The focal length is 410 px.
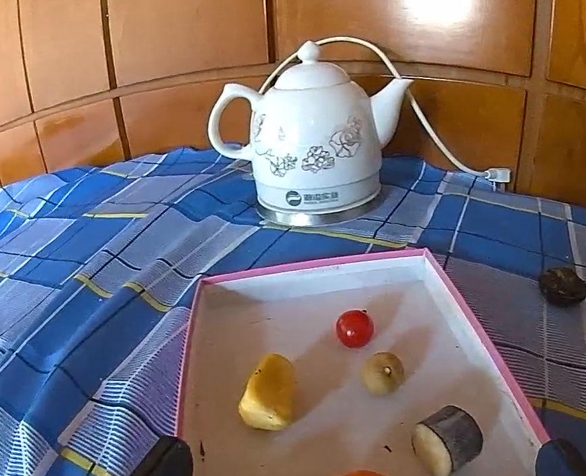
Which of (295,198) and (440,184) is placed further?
(440,184)

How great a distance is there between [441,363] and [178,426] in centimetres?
16.9

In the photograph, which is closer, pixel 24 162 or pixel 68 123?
pixel 68 123

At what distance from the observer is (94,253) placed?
471 millimetres

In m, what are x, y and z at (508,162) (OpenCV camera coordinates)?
(0.292, -0.117, 0.514)

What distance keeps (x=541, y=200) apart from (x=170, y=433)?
50.9 cm

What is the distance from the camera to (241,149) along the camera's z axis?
1.578ft

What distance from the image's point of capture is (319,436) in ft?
0.696

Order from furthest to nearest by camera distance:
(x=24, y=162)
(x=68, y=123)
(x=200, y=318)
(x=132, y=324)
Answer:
(x=24, y=162)
(x=68, y=123)
(x=132, y=324)
(x=200, y=318)

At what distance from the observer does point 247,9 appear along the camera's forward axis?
0.582 meters

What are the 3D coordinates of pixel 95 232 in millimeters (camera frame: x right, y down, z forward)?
(-272, -19, 523)

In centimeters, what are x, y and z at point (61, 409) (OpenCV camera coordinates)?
(-17.0, 10.9, 24.2)

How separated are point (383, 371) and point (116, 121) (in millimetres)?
801

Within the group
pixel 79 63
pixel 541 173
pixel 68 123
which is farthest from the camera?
pixel 68 123

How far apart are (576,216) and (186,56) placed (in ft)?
2.161

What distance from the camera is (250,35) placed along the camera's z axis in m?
0.602

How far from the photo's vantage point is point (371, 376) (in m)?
0.224

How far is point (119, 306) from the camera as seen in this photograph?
0.332 meters

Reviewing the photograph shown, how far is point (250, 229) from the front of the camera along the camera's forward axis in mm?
453

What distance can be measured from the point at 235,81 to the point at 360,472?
2.064 feet

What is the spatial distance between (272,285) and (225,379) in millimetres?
90

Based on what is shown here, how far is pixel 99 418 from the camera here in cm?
24.3

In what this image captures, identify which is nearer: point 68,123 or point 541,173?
point 541,173
